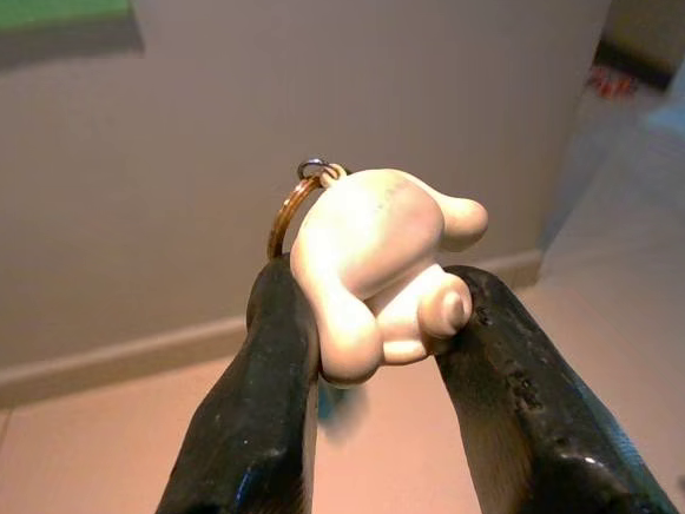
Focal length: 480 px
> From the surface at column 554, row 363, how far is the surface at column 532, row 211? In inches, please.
36.1 in
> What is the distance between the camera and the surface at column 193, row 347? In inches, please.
35.8 in
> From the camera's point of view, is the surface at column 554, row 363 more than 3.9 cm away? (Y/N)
Y
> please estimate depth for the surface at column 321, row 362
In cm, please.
7.8 cm
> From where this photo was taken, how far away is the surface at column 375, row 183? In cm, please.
8.6 cm
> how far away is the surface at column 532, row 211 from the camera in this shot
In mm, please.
913 mm
